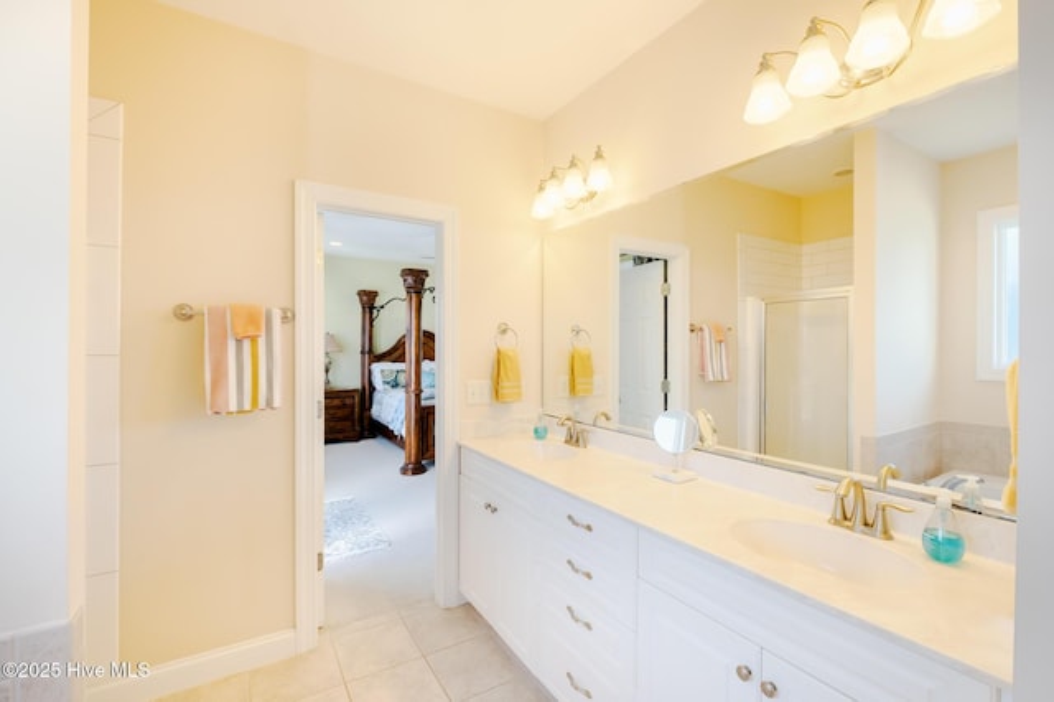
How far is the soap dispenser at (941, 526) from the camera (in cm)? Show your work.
Endpoints: (936, 497), (959, 563)
Physical span: about 15.5 cm
Span in pixels = sqrt((959 - 936)^2 + (563 - 497)^2) = 70 px
Focal length: about 440 px
Depth = focal length * physical span / span in pixels = 440 * 15.5 / 70 = 97.4 cm
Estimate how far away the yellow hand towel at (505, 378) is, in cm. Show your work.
Endpoints: (507, 347), (507, 403)
Physical span: about 30.0 cm
Span in pixels = 403 - 347 = 56 px
Depth = focal length * physical span / span in pixels = 440 * 30.0 / 56 = 235.7 cm
